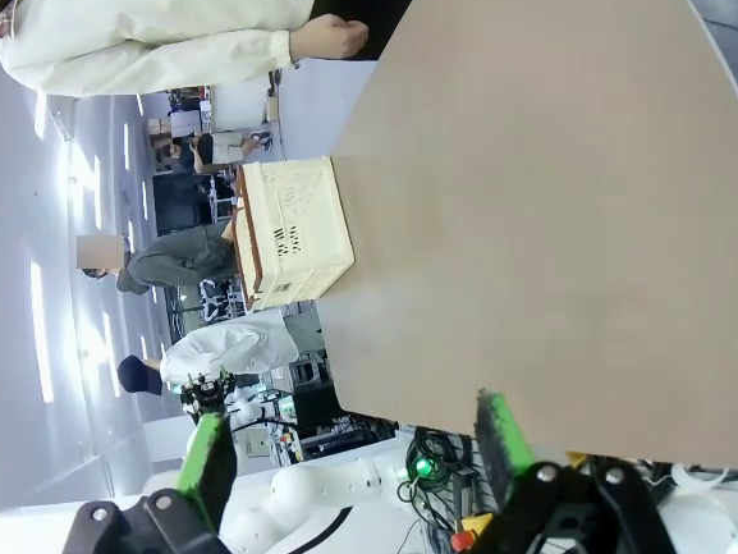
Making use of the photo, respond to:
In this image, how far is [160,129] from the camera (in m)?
5.213

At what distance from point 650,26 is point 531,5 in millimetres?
143

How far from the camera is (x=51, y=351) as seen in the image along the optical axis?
2.963m

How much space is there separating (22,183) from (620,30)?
381.0 centimetres

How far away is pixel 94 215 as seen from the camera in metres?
4.793

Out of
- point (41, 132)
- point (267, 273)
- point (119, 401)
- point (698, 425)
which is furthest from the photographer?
point (119, 401)

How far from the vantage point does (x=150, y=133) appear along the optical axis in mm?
5218

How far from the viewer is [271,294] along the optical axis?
105.7 cm

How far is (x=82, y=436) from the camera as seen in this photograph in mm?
3180

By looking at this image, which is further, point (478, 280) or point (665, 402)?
point (478, 280)

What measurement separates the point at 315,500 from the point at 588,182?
903 mm

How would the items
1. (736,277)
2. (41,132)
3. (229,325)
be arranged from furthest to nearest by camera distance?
(41,132) → (229,325) → (736,277)

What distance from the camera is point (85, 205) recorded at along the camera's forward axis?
4.479 meters

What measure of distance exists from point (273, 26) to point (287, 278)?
0.508 meters

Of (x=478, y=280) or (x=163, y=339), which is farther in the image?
(x=163, y=339)

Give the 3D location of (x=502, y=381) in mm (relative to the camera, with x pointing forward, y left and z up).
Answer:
(527, -161, -126)

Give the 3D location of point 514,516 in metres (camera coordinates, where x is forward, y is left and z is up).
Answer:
(0.085, -0.031, -0.051)

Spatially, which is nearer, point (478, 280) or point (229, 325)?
point (478, 280)

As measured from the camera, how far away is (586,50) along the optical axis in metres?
0.329

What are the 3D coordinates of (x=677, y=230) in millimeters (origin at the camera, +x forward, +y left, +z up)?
(287, -230, 36)

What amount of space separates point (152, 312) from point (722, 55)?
20.090 ft

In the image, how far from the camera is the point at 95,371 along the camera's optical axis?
4.028 metres

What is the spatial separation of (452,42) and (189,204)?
18.112 ft
